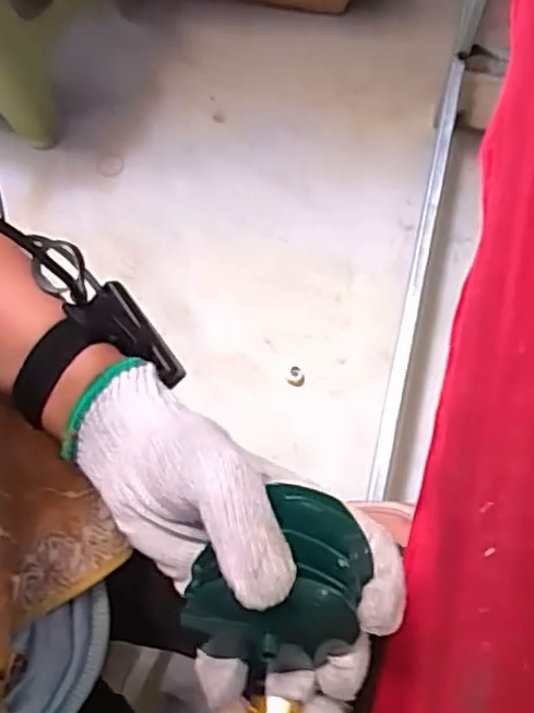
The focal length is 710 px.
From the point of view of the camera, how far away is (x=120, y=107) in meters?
1.258

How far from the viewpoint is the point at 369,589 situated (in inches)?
12.66

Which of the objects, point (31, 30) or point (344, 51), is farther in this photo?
point (344, 51)

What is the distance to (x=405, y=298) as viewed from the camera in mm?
1081

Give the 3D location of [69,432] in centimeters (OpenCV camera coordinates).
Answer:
(-10.2, 4.0, 36.4)

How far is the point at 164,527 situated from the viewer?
343mm

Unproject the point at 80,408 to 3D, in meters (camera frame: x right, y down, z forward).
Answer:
(-0.095, 0.027, 0.357)

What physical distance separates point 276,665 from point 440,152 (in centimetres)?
86.9

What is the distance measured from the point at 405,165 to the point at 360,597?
105.0 cm

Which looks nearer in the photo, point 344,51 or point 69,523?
point 69,523

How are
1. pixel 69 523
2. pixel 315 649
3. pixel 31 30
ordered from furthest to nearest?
pixel 31 30
pixel 69 523
pixel 315 649

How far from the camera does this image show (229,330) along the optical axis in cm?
119.0

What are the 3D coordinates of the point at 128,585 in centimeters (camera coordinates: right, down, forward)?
(-8.3, 13.7, 41.9)

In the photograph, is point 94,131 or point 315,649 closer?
point 315,649

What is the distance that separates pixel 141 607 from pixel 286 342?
76.9 cm

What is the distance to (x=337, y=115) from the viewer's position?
1301mm

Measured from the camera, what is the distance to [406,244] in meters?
1.208

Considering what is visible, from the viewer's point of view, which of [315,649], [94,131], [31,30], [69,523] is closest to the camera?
[315,649]

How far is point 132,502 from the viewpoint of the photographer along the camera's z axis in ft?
1.127

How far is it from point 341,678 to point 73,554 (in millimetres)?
172

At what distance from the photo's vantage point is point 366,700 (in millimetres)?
338

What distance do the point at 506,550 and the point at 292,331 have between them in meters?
0.837

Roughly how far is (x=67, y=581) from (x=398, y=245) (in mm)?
936
